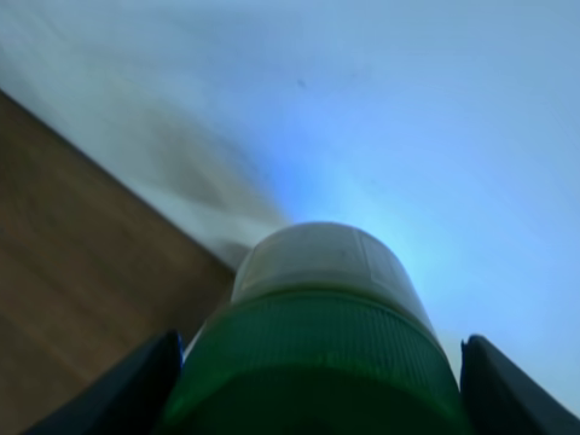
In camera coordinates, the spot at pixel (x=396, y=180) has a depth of 229 mm.
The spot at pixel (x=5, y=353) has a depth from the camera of 296 mm.
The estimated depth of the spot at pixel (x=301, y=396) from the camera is 65 mm.
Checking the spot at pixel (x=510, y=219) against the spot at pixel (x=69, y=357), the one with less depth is the spot at pixel (x=510, y=219).
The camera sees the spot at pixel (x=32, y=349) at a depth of 301 mm.
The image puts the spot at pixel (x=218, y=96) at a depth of 267 mm.
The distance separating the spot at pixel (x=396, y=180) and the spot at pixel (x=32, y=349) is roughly 292 mm.
